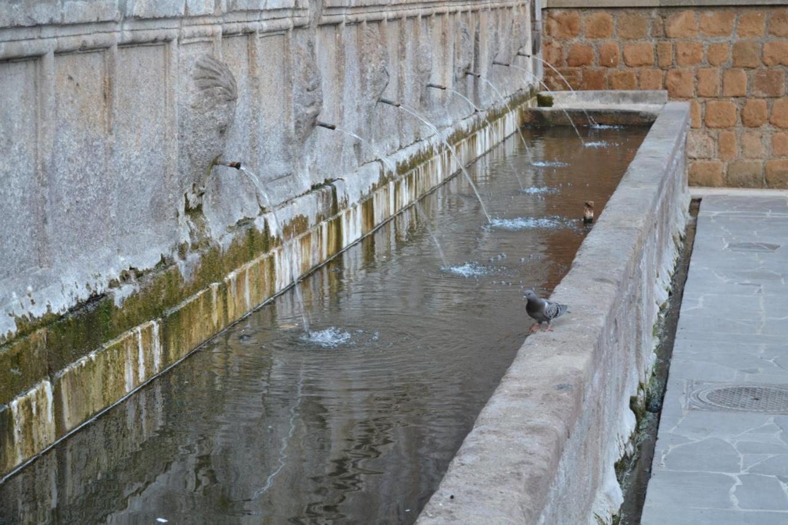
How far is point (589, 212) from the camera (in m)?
8.531
